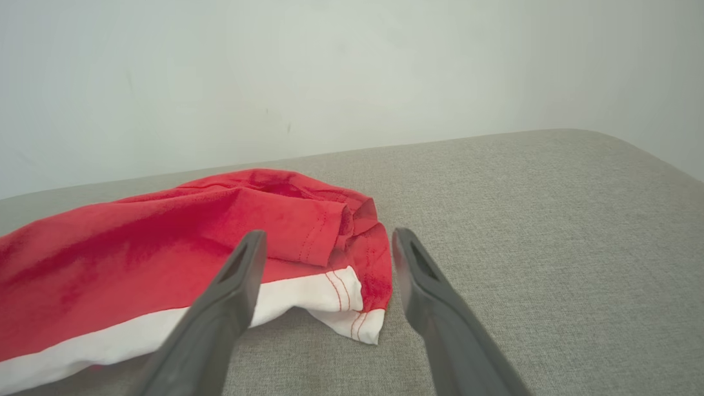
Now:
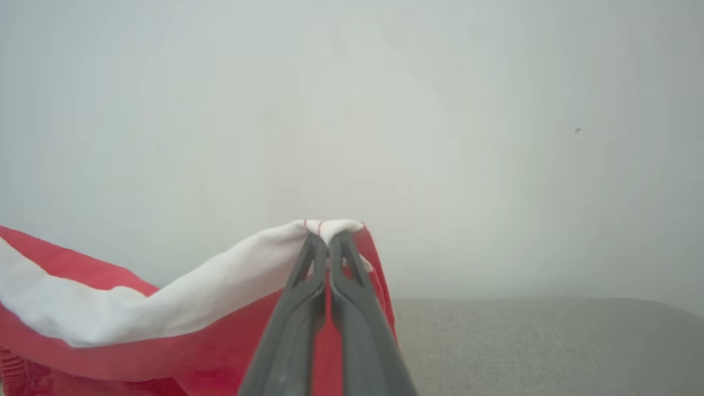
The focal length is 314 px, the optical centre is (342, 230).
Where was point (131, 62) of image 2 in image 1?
out of view
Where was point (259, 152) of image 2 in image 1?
[181, 11]
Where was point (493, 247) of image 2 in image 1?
[435, 103]
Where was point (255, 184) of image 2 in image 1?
[183, 52]
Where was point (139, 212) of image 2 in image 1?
[52, 106]
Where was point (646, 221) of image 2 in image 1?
[570, 63]
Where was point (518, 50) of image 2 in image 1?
out of view
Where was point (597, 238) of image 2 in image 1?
[527, 84]
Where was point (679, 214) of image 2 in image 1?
[598, 54]
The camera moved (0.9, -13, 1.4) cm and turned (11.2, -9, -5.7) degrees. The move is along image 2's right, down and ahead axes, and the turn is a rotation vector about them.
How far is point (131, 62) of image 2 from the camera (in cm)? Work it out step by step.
Same point in image 1: out of view, so can't triangulate
Depth by eye ≈ 58.7 cm
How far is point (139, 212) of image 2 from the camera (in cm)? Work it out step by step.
Same point in image 1: (52, 106)
Lens distortion: too large to triangulate
Depth by eye ≈ 70.6 cm
